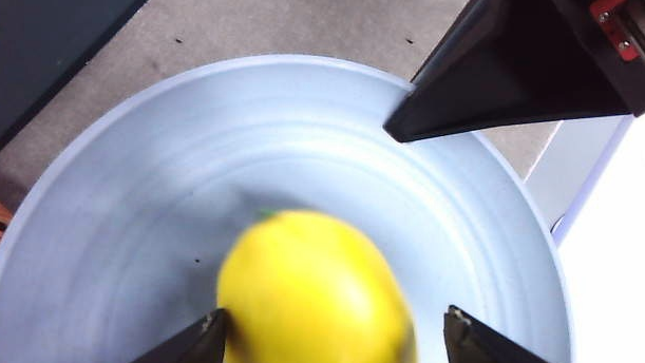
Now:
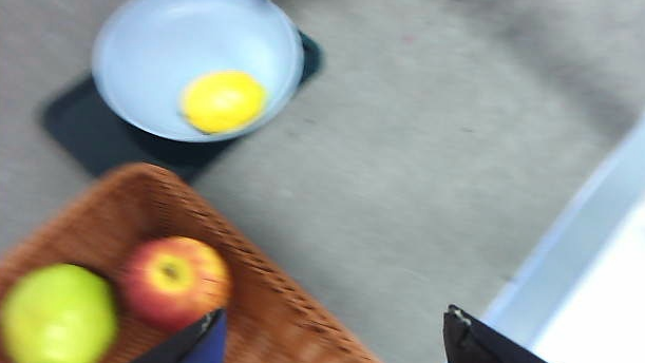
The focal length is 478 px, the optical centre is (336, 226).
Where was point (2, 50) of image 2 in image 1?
out of view
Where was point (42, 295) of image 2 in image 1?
out of view
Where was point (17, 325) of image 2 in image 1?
out of view
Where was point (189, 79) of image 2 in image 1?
out of view
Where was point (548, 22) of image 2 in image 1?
out of view
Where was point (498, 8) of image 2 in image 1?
out of view
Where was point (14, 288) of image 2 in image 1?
out of view
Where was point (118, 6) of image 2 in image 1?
out of view
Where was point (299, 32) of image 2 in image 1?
out of view
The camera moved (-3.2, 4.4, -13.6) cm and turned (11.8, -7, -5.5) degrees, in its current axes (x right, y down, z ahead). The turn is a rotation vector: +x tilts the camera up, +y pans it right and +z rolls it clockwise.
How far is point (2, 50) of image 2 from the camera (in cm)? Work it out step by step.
Match in image 1: out of view, so can't triangulate
Estimated depth: about 52.5 cm
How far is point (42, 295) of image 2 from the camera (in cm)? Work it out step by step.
Match in image 1: out of view, so can't triangulate
Estimated depth: about 33.7 cm
